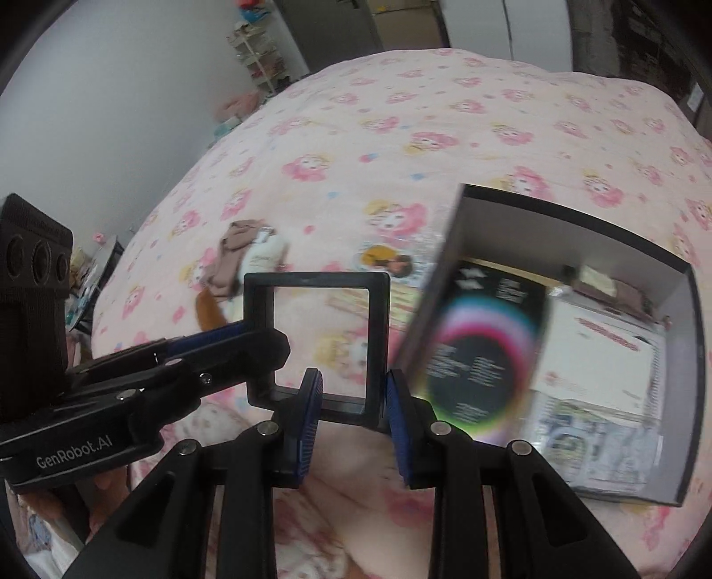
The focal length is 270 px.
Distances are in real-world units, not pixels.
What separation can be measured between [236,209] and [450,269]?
421mm

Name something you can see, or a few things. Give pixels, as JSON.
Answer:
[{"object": "open black cardboard box", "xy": [685, 356]}]

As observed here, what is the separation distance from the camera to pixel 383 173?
0.420 metres

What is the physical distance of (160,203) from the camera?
0.722m

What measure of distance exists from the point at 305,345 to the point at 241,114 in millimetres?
2046

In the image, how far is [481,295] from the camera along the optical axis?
247 millimetres

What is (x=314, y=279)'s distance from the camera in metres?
0.124

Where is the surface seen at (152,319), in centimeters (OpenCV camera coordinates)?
(-36.8, 2.7, 41.0)

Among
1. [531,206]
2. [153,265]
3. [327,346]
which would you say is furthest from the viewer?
[153,265]

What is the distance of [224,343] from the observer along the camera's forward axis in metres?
0.096

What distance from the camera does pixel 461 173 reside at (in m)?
0.368

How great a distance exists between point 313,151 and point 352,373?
0.427 metres

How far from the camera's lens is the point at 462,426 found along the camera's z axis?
0.644 ft

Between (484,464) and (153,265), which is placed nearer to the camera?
(484,464)

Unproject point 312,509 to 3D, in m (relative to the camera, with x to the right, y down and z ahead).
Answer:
(-0.040, 0.203, 0.217)

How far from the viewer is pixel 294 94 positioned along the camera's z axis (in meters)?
0.806

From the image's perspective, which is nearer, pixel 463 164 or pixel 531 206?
pixel 531 206

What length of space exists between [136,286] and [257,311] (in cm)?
55.8
